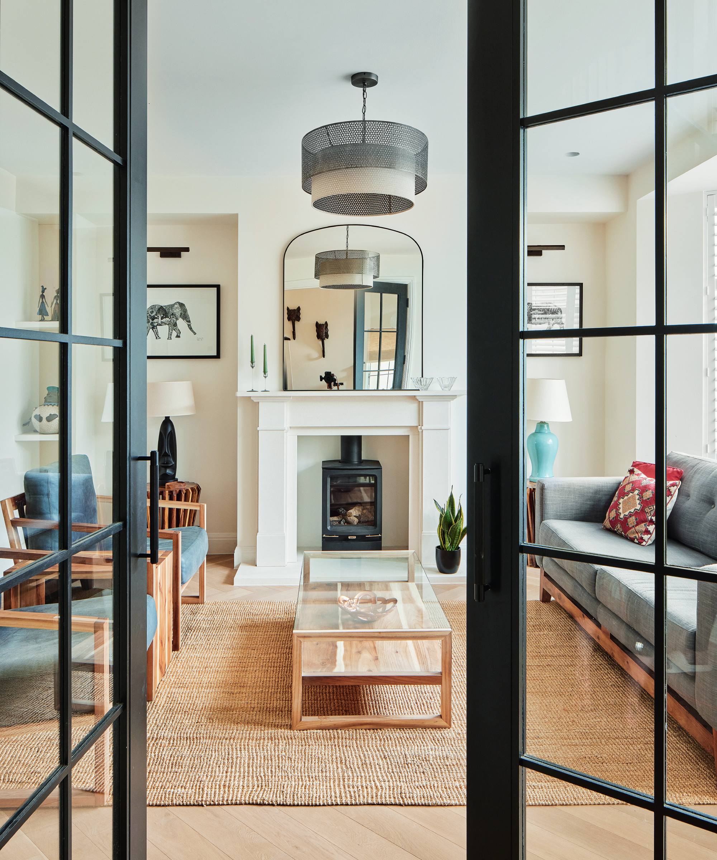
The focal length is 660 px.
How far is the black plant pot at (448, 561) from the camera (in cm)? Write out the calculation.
Opposite edges: (448, 549), (448, 574)
Actual size ≈ 16.2 cm
Apparent size = 574 - 549 = 25 px
Distance from the camera = focal length × actual size / apparent size = 660 × 16.2 / 25 = 427.7 cm
